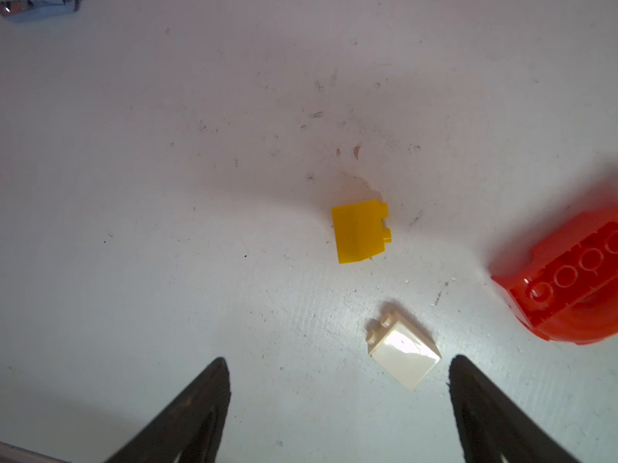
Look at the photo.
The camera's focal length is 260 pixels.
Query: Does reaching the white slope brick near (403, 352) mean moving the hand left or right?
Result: right
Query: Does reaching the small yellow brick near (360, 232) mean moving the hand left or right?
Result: right
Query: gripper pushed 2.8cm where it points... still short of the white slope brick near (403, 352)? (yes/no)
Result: Yes
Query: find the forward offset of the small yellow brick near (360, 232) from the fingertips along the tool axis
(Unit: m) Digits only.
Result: 0.070
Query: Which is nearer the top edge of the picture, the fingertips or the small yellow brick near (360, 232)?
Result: The small yellow brick near (360, 232)
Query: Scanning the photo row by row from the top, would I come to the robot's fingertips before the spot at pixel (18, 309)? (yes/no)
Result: No
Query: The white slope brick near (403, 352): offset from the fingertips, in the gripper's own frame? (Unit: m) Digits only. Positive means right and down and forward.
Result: 0.046, 0.059, 0.057
